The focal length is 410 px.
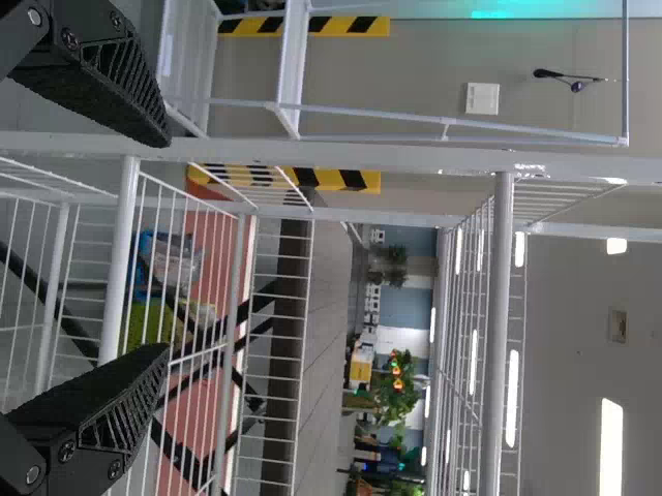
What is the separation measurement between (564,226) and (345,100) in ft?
4.196

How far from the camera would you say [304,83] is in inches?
65.97

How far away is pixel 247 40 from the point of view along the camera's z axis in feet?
5.711

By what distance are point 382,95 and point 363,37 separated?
10.61 inches

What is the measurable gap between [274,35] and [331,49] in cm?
26.0

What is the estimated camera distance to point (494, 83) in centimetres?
154.1

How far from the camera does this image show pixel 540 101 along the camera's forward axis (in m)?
1.505

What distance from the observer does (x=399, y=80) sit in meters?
1.606

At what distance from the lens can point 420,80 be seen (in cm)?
159.2

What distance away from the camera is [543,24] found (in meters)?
1.542

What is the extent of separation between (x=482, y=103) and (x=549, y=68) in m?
0.280

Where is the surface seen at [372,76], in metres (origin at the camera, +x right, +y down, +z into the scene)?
(0.171, -0.672, 1.628)

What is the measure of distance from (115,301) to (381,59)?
1575 millimetres

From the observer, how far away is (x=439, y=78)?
1580 millimetres

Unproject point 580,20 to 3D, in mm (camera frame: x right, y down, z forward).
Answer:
(947, -849, 1521)

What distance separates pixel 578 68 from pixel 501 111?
320mm

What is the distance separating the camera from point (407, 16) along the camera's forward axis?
1638 mm

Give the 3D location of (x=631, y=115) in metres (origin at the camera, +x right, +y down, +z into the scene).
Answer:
(1.084, -0.465, 1.447)
